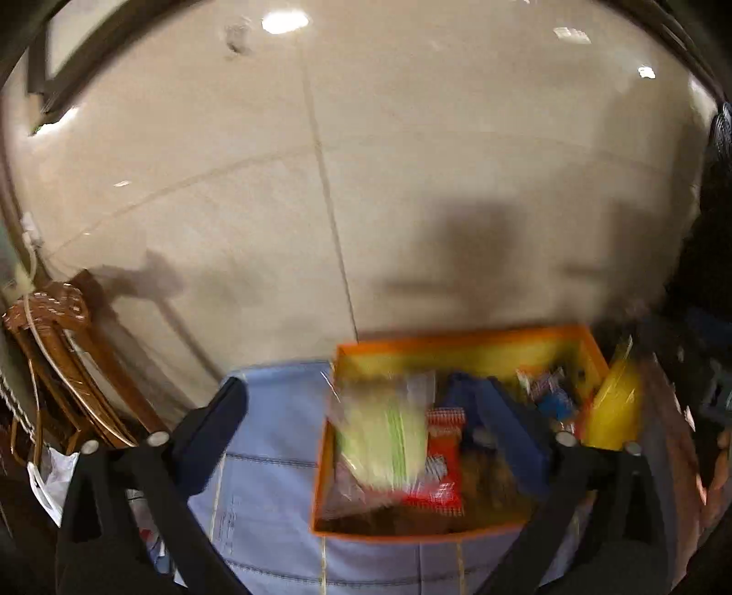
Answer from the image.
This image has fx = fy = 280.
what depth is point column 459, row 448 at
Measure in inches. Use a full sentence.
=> The z-distance from the camera to point column 459, row 448 is 10.7 in.
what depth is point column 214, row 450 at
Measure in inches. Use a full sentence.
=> The z-distance from the camera to point column 214, row 450 is 3.0 in.
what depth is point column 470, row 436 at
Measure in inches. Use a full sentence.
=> The z-distance from the camera to point column 470, row 436 is 11.0 in.
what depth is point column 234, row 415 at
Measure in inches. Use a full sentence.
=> The z-distance from the camera to point column 234, row 415 is 3.8 in.
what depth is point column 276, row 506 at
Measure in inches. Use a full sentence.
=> The z-distance from the camera to point column 276, row 506 is 10.2 in.
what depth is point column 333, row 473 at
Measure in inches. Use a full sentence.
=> The z-distance from the camera to point column 333, row 473 is 10.7 in.
